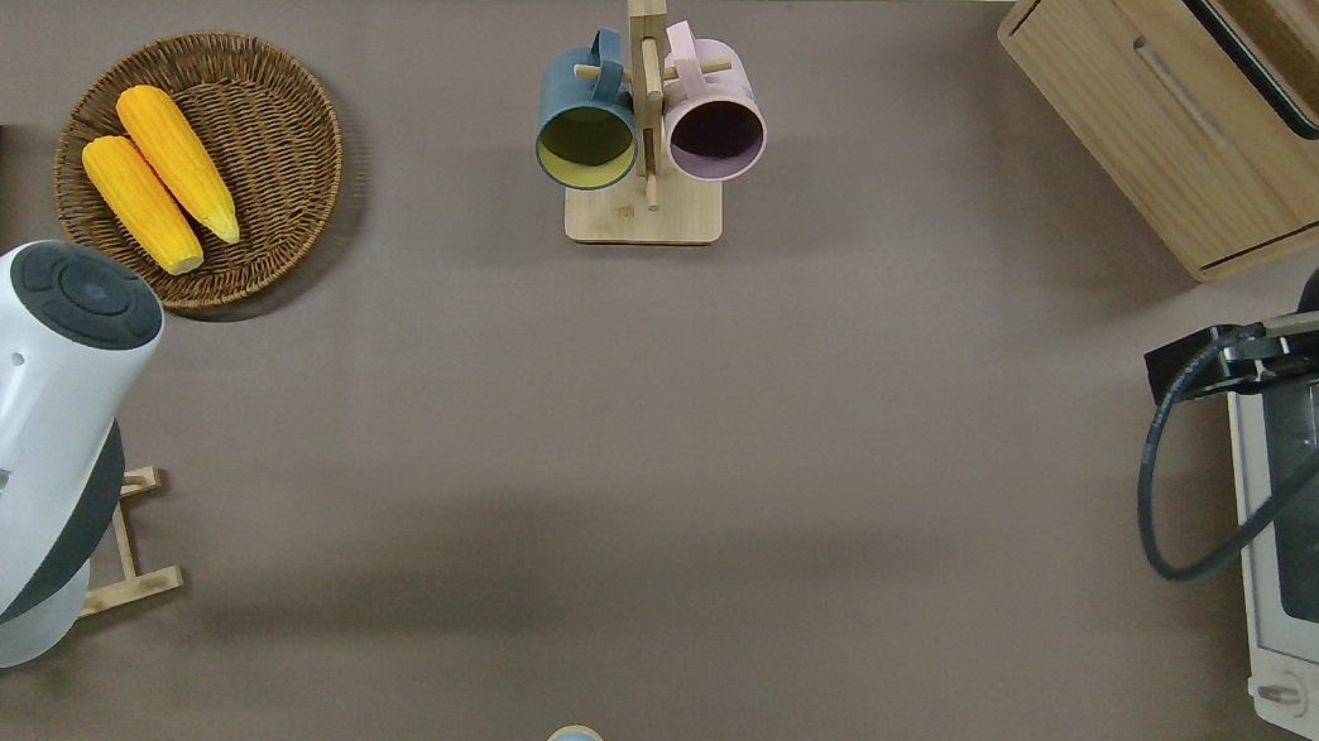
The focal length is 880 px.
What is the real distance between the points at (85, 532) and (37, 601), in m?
0.035
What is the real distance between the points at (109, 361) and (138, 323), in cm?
2.5
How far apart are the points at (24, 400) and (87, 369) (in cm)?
2.7
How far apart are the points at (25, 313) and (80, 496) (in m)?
0.087
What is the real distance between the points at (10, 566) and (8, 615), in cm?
2.9
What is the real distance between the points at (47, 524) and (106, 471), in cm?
4.2
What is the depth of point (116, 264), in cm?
44.6
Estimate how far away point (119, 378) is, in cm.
42.3
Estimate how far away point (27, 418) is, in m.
0.389
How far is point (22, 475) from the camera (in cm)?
38.4
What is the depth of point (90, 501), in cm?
41.0
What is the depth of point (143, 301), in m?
0.442
